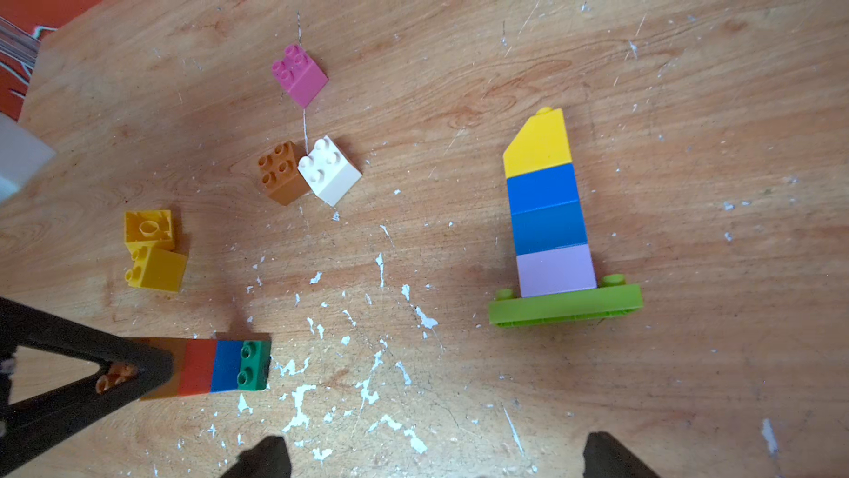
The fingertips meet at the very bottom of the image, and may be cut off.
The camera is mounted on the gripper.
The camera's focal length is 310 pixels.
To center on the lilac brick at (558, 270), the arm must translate right.
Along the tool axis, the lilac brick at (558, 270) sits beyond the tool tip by 6.6 cm.
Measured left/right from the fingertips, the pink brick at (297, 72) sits 11.3 cm left.
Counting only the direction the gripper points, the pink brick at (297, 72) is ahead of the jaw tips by 22.9 cm.
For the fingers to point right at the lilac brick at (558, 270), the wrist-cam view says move up.
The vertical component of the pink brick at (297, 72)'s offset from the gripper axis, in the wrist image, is 10.9 cm up.
